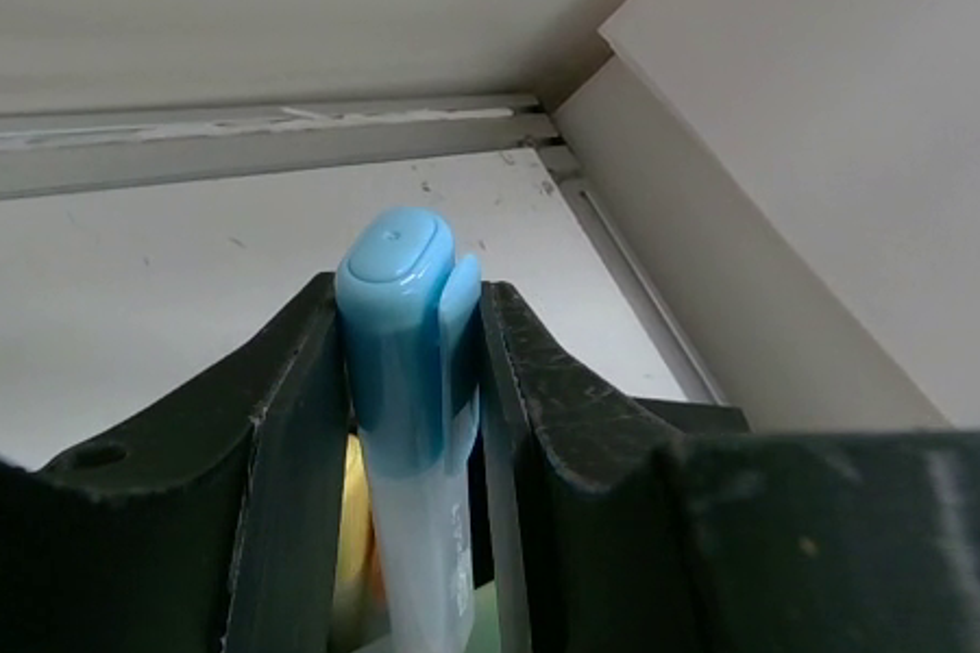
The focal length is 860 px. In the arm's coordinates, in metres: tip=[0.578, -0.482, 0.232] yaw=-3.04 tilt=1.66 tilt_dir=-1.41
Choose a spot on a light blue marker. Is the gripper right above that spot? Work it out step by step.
Light blue marker: at (401, 419)
Spot straight below the gripper: (85, 633)
Gap right in the picture ≈ 0.000 m
Gap up in the picture ≈ -0.024 m (measured parallel to the ground, though from here the point appears above the landing spot)
Picture right, in the arm's axes = (cos(yaw), sin(yaw)) = (cos(-3.04), sin(-3.04)) = (-0.995, -0.101)
Picture up, in the arm's axes = (-sin(yaw), cos(yaw)) = (0.101, -0.995)
Move = gap right * picture right + gap up * picture up = 0.000 * (-0.995, -0.101) + (-0.024) * (0.101, -0.995) = (-0.002, 0.024) m
Goal = tip + move = (0.578, -0.482) + (-0.002, 0.024) = (0.576, -0.458) m
Length of the move = sqrt((-0.002)^2 + 0.024^2) = 0.024 m
Lined up (within 0.02 m)? 0.024 >= 0.02, so no
